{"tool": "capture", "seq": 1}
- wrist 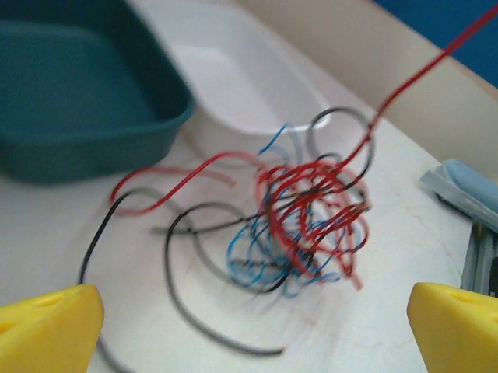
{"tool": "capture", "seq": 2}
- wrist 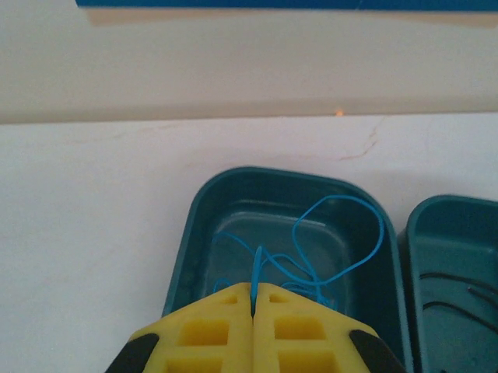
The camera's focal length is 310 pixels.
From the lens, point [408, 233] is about 24.1 cm away.
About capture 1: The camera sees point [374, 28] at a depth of 56.8 cm.
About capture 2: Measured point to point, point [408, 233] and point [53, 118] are 39.0 cm apart.
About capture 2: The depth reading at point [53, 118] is 35.5 cm.
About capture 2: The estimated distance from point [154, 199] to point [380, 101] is 30.7 cm.
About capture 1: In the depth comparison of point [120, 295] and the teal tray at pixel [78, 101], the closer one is point [120, 295].
